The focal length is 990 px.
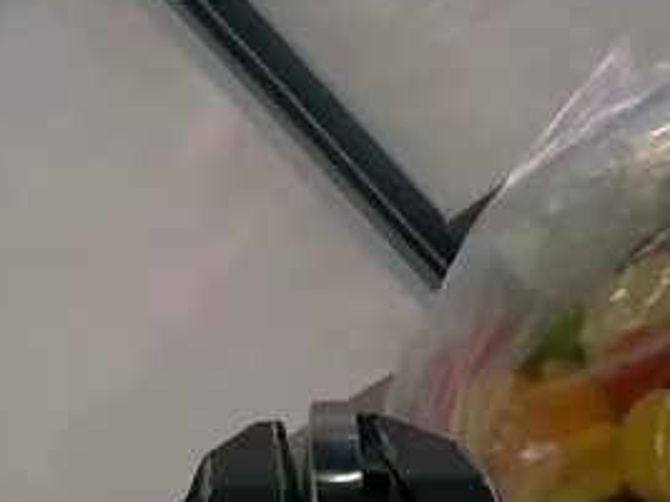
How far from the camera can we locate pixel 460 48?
2.599 feet

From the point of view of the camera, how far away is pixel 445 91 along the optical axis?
2.661ft

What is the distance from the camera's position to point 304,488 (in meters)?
0.08

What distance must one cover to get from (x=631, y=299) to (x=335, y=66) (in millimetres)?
482

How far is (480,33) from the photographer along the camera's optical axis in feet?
2.57

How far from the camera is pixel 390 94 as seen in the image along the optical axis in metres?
0.82

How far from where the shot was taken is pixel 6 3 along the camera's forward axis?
0.80 meters

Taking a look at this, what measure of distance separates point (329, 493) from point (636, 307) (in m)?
0.31

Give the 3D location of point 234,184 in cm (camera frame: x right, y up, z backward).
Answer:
(-8.9, 5.8, -87.2)

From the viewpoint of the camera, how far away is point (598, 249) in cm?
41.6

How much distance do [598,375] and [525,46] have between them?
467 millimetres

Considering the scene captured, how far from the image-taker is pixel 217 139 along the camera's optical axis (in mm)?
857

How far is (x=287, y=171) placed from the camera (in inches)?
34.03

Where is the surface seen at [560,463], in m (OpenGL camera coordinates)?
(0.078, -0.074, -0.353)

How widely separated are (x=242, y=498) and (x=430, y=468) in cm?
1.6

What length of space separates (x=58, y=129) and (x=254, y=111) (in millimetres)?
169

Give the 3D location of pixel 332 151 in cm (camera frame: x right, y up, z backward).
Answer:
(-0.4, 8.2, -84.7)
